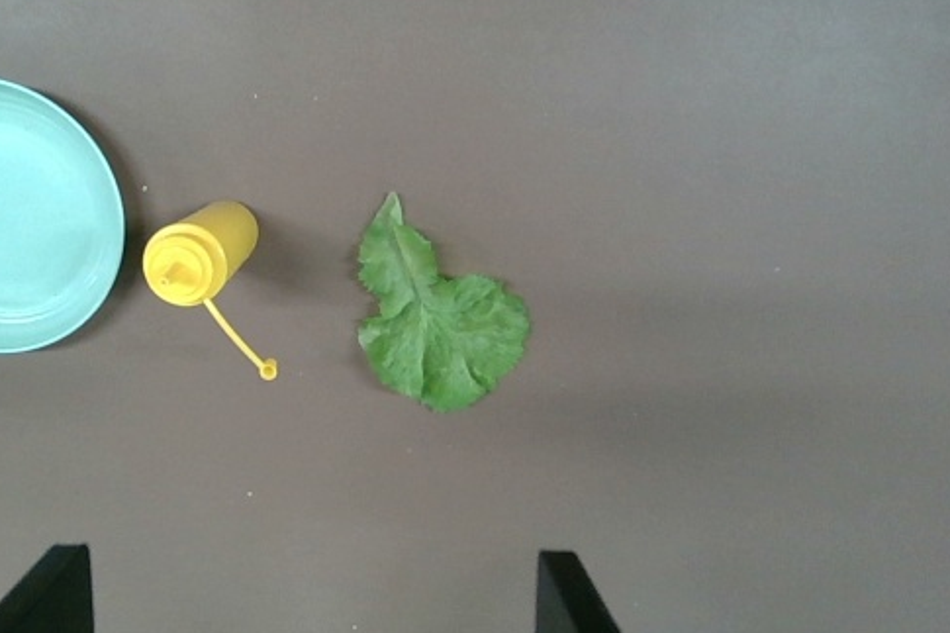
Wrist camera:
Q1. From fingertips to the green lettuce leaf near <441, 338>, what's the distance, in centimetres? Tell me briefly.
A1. That's about 41.4 cm.

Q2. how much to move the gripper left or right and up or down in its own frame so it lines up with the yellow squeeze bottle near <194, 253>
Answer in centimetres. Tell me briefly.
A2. Shift 8.2 cm left and 5.1 cm up.

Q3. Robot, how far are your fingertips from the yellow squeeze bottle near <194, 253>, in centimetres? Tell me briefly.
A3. roughly 27.4 cm

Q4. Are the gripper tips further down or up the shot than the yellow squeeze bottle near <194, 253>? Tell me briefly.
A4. In the shot, the gripper tips appear further down.

